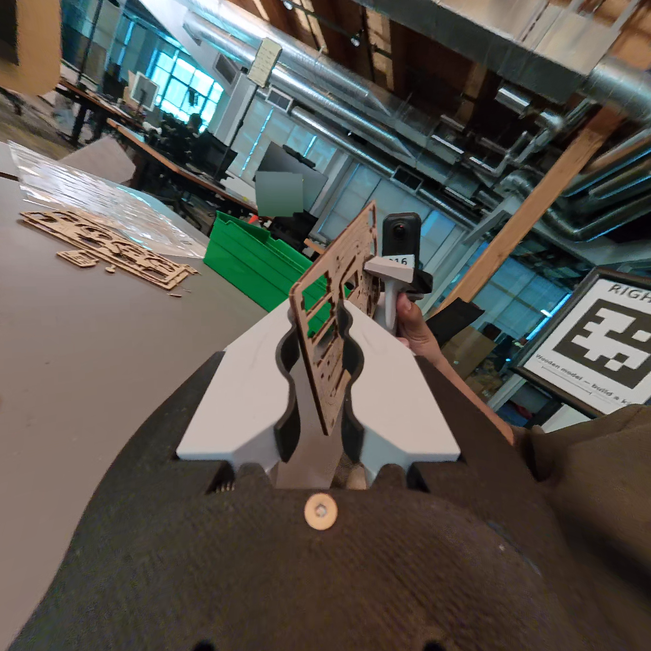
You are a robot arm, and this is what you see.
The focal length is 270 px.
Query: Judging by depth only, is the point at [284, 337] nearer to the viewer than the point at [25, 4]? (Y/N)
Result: Y
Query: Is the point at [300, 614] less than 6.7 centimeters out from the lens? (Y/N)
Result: Y
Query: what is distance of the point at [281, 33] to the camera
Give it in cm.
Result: 432.0
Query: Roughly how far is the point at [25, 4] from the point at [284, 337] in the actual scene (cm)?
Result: 48.5
